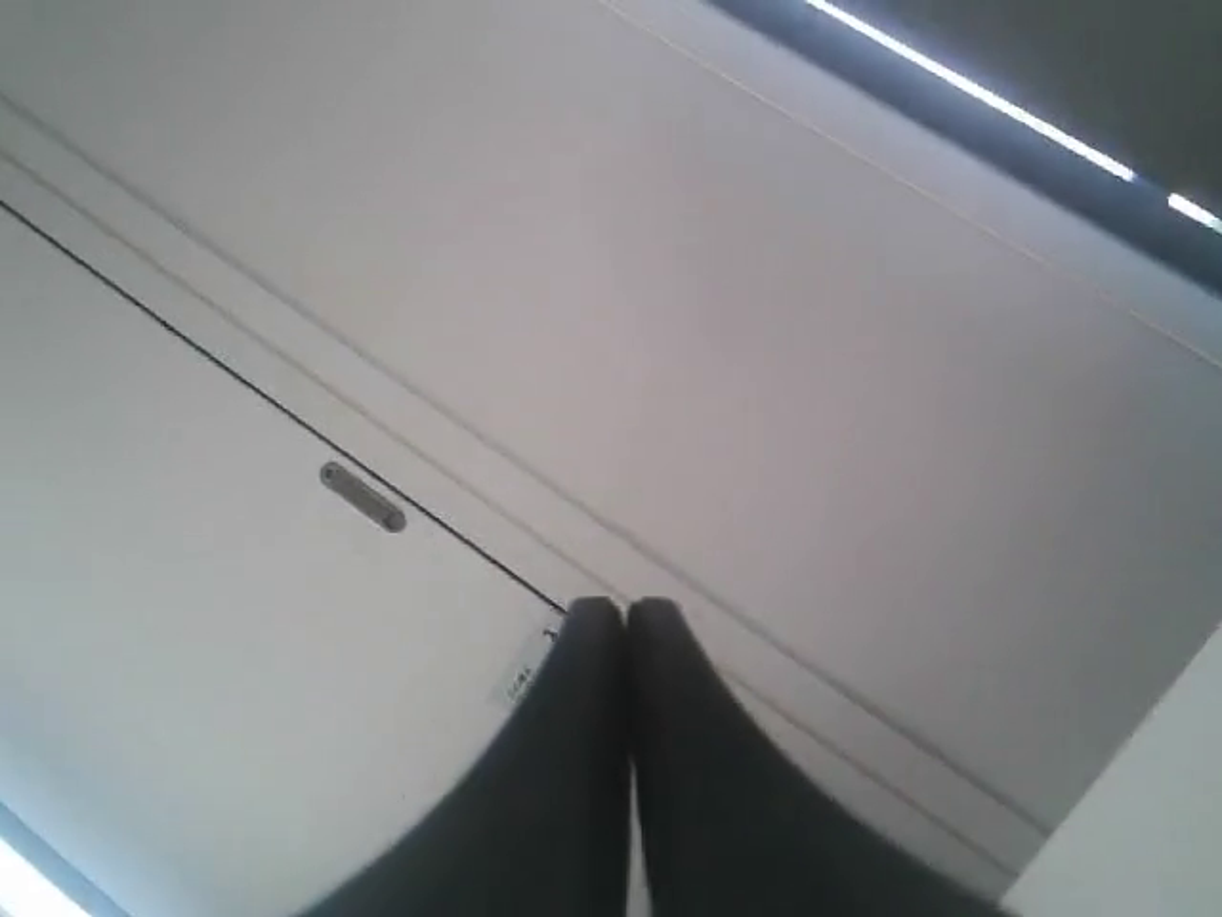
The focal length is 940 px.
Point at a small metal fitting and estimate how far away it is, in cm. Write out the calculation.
Position in the image: (359, 497)
Edge pixels: (321, 467), (404, 528)
Apparent size = √((404 - 321)² + (528 - 467)²) = 103 px
Actual size ≈ 12.4 cm
Depth = focal length × actual size / apparent size = 940 × 12.4 / 103 = 113.2 cm
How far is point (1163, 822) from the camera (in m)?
0.57
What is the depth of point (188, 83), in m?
1.23
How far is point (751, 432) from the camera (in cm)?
116.8
